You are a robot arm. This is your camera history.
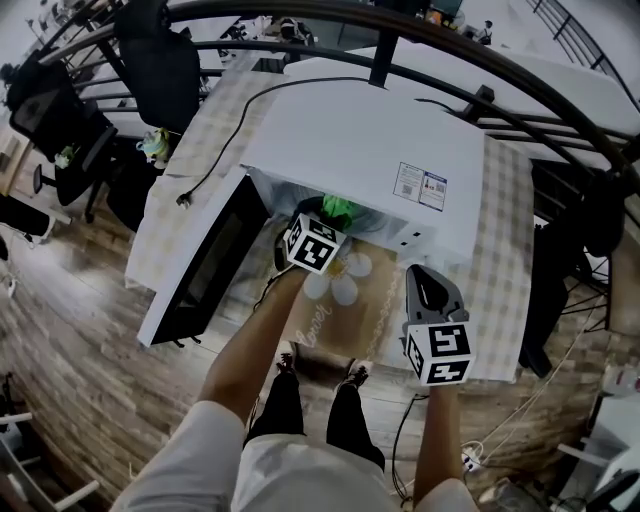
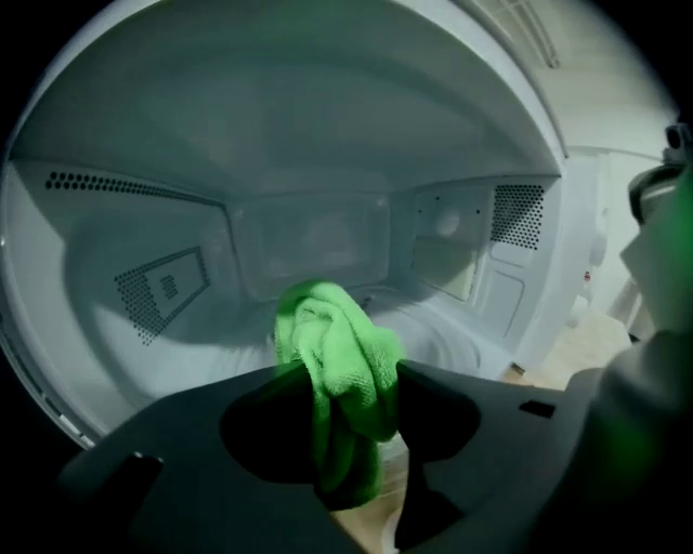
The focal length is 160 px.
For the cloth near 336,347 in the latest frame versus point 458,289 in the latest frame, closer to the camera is the cloth near 336,347 in the latest frame.
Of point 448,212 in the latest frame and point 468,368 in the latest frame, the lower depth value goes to point 468,368 in the latest frame.
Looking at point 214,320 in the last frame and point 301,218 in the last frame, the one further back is point 301,218 in the last frame.
